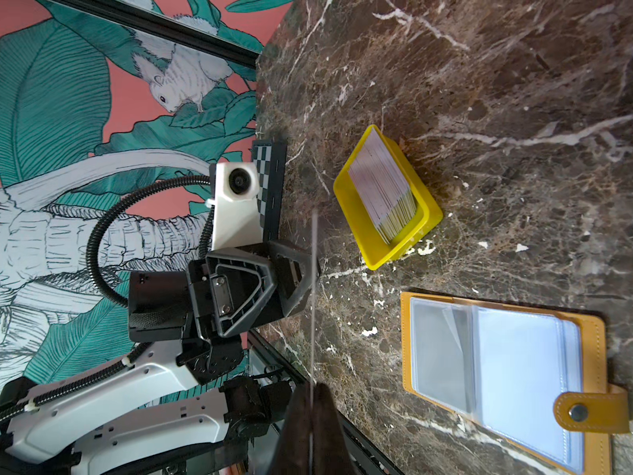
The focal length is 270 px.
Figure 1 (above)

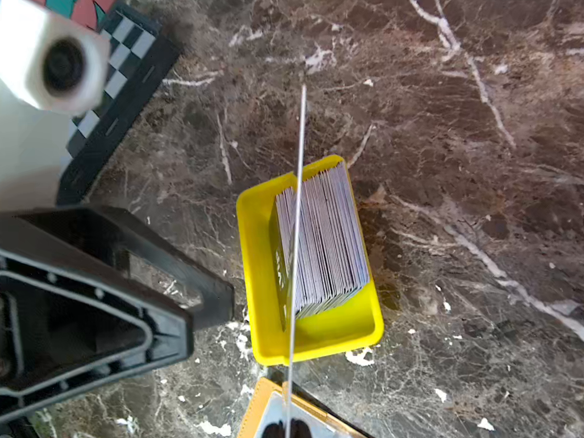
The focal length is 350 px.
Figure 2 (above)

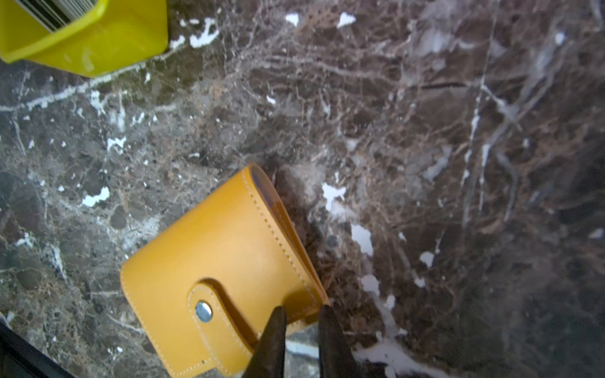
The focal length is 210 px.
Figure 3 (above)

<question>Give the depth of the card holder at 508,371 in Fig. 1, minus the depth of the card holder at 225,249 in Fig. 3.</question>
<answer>11.6 centimetres</answer>
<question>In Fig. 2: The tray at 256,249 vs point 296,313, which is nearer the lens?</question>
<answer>point 296,313</answer>
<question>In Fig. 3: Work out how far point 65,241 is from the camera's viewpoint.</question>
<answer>17.2 centimetres</answer>
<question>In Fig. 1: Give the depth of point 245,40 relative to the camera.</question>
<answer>72.1 centimetres</answer>
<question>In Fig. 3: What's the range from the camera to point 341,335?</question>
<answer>7.3 centimetres</answer>
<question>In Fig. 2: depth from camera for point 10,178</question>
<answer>14.5 centimetres</answer>
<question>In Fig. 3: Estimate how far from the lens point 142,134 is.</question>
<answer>14.5 centimetres</answer>
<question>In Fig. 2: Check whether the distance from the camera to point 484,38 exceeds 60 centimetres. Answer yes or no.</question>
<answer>no</answer>
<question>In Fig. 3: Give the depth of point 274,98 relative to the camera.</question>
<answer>11.5 centimetres</answer>
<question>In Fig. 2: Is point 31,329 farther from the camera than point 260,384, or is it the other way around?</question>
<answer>point 260,384</answer>
